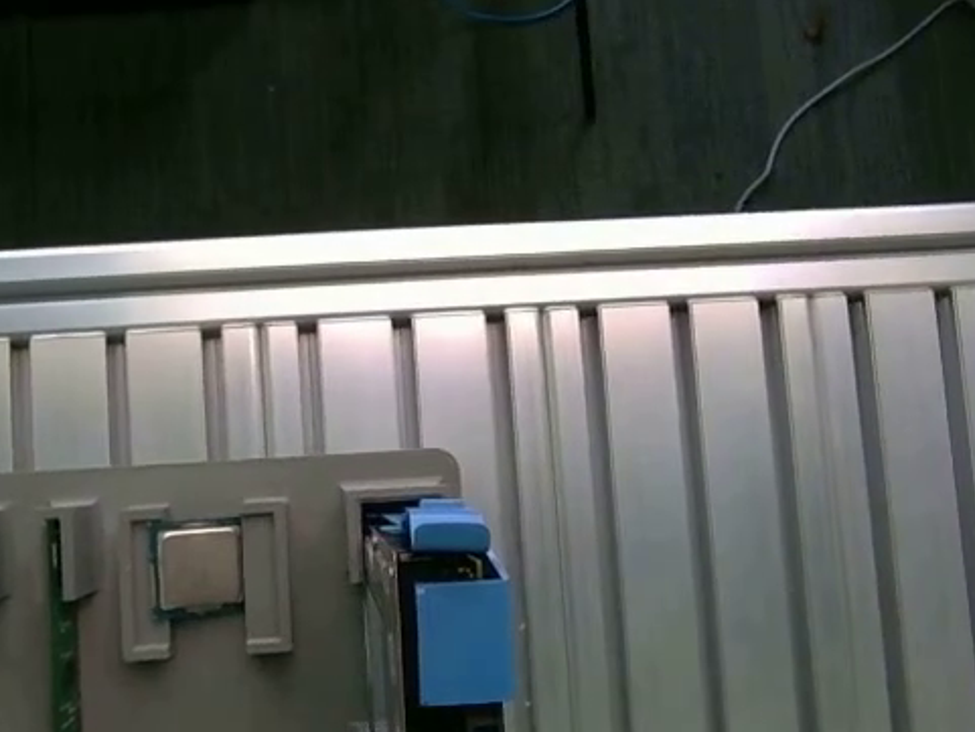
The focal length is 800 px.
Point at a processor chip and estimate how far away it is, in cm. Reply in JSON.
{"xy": [197, 566], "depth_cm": 30.3}
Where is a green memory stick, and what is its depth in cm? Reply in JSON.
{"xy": [63, 710], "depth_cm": 28.9}
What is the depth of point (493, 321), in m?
0.336
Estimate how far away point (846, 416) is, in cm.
33.5
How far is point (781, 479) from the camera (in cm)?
33.2
